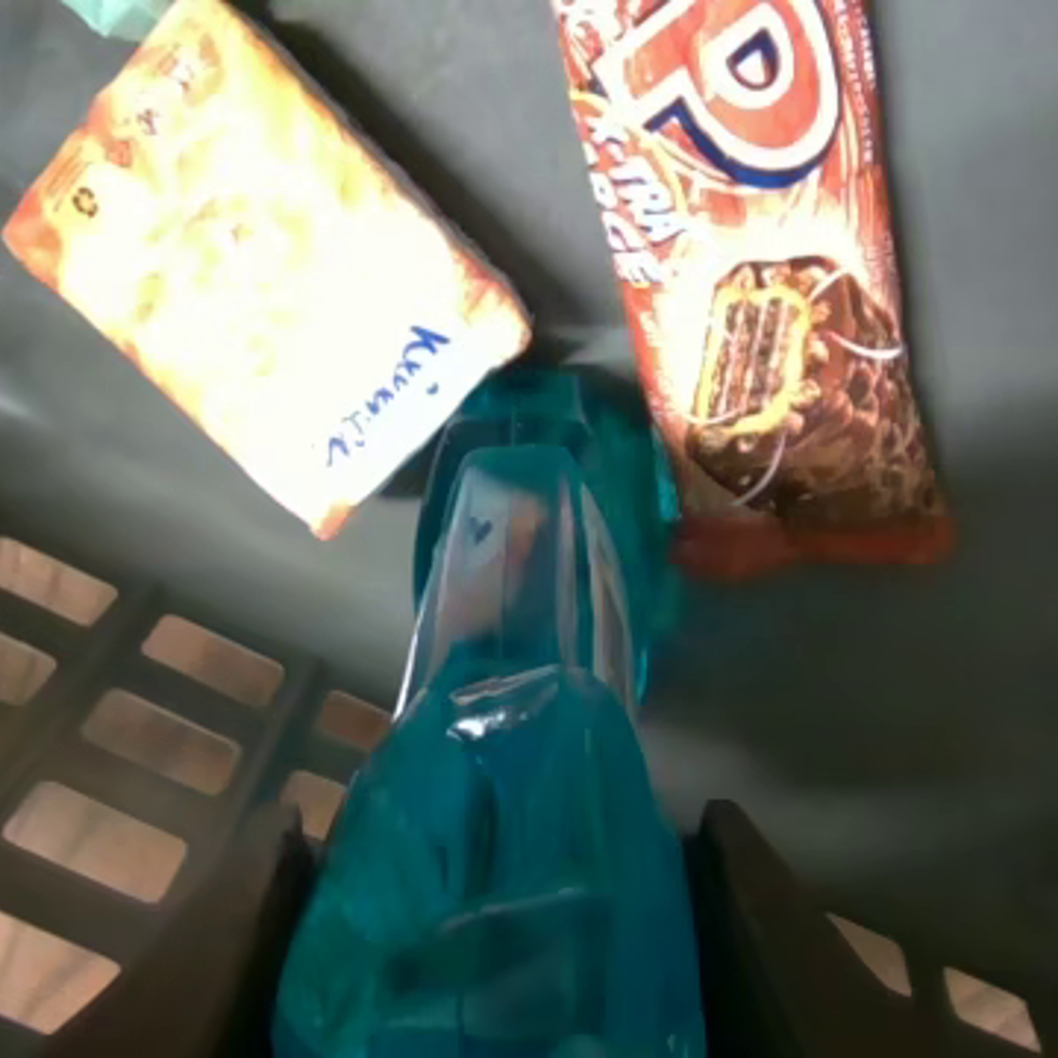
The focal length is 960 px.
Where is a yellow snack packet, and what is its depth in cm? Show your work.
Position in the image: (245, 248)
Opposite edges: (94, 100), (428, 434)
Size in the image = sqrt((428 - 94)^2 + (434 - 100)^2) = 472 px
Physical size: about 7.2 cm
Depth = focal length * physical size / size in the image = 960 * 7.2 / 472 = 14.6 cm
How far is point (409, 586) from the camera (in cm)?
19.5
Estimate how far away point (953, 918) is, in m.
0.21
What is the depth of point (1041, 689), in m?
0.19
